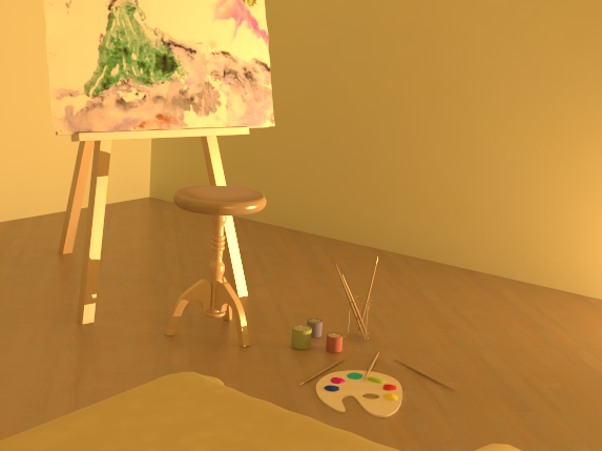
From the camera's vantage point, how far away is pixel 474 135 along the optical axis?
15.3ft

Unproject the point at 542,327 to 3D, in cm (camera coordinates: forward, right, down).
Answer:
(396, 101, 42)

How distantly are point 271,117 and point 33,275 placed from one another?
1297mm

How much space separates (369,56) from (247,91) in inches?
45.7

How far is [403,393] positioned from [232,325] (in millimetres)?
848

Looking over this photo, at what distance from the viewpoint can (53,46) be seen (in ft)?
11.4

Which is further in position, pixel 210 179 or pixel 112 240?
pixel 112 240

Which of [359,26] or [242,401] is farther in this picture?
[359,26]

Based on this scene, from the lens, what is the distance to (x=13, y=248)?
183 inches

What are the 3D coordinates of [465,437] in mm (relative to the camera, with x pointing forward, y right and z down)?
(2876, 498, 640)

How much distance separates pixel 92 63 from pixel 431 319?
5.73ft

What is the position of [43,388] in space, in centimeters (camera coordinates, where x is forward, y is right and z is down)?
(302, -83, 52)

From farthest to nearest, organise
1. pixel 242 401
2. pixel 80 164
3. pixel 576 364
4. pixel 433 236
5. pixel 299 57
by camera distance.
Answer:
pixel 299 57
pixel 433 236
pixel 80 164
pixel 576 364
pixel 242 401

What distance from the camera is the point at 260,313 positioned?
12.8ft

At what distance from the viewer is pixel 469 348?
144 inches

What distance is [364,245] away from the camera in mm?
5163

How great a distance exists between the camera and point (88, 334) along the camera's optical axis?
3.52 m

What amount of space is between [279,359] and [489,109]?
1889 mm

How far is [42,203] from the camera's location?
538cm

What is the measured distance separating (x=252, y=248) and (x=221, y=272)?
54.6 inches

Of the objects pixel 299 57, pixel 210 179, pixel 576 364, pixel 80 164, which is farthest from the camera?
pixel 299 57

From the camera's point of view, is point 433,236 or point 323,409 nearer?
point 323,409

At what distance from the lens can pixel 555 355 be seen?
3.64m
